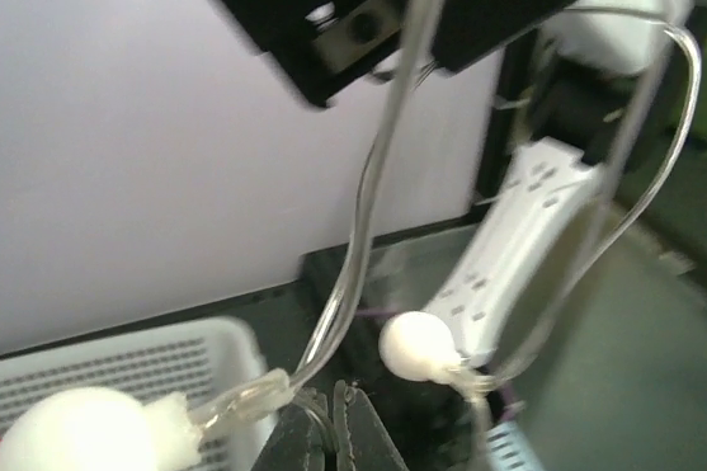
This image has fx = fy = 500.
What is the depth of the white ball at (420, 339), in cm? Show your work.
Real size: about 5.8 cm
Endpoints: (416, 379), (424, 313)
Size in pixels = sqrt((424 - 416)^2 + (379 - 313)^2) = 66 px
Distance from the camera = focal length * real size / size in pixels = 500 * 5.8 / 66 = 43.9 cm
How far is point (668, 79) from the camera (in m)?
0.344
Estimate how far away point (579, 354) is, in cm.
61.9
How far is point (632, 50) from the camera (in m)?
0.317
